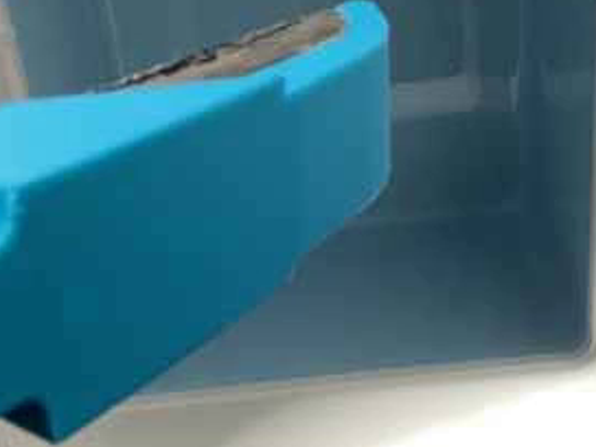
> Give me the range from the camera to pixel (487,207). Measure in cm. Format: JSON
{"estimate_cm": 48.8}
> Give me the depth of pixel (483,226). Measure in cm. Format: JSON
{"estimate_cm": 47.8}
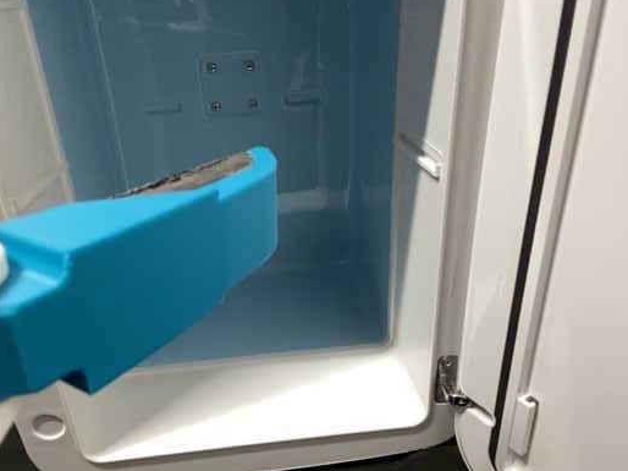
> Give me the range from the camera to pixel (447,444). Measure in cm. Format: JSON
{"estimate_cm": 34.0}
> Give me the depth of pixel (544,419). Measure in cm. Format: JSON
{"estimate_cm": 26.3}
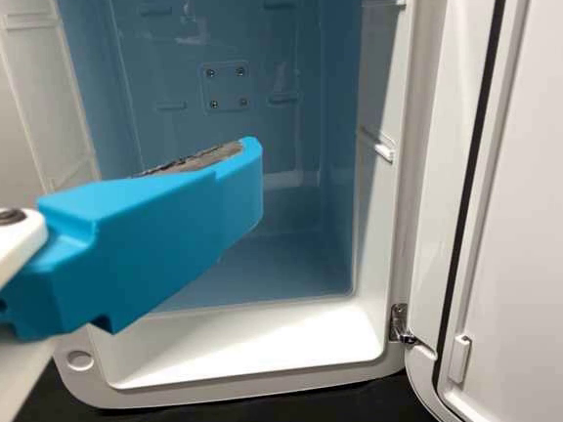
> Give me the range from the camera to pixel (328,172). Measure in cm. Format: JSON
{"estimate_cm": 44.4}
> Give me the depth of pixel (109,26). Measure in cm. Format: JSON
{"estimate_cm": 37.9}
